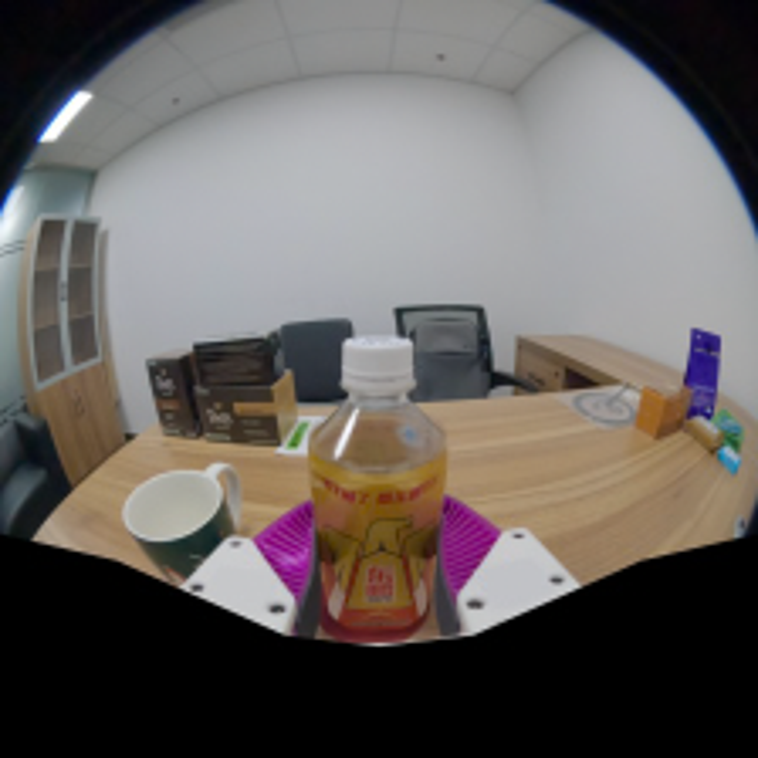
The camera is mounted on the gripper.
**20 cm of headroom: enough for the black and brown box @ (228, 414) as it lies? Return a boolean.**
true

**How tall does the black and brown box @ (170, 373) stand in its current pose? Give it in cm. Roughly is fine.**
15 cm

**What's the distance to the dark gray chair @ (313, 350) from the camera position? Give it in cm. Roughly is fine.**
133 cm

